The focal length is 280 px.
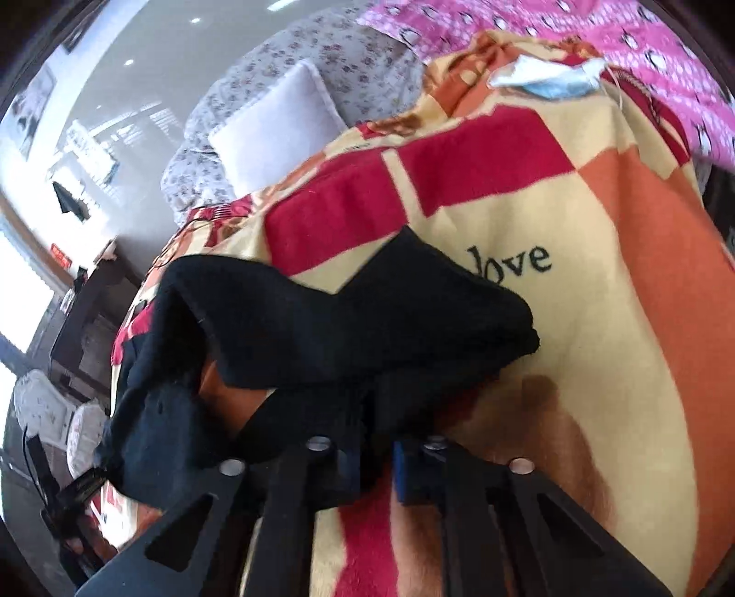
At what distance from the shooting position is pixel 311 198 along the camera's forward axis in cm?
21.5

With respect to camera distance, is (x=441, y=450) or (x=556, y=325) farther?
(x=556, y=325)

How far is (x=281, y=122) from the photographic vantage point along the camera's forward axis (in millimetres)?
573

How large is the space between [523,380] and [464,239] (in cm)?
9.4

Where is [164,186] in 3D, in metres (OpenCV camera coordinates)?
(-0.821, -0.508, 0.802)

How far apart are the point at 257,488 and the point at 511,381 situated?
4.39 inches

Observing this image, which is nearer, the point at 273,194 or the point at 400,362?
the point at 400,362

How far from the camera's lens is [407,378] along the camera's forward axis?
0.13 meters

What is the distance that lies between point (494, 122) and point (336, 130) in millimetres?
560

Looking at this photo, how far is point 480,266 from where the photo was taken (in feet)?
0.51

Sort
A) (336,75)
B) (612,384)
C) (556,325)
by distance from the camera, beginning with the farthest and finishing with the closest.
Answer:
(336,75), (556,325), (612,384)

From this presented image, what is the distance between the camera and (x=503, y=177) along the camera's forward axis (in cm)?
16.7

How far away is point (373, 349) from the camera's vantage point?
0.14m

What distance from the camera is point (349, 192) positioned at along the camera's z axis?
0.20m

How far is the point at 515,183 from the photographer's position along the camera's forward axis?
0.16 m

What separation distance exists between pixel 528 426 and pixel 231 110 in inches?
40.33

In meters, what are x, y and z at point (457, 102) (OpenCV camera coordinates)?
(0.159, -0.399, 0.400)

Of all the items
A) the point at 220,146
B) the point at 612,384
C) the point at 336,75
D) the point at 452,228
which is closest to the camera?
the point at 612,384

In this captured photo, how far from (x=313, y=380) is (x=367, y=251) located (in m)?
0.10

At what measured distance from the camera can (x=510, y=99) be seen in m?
0.20

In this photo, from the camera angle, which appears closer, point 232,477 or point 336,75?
point 232,477

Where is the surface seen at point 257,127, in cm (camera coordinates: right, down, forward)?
(-30.7, -50.4, 58.8)

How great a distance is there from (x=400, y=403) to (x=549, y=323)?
0.272 ft
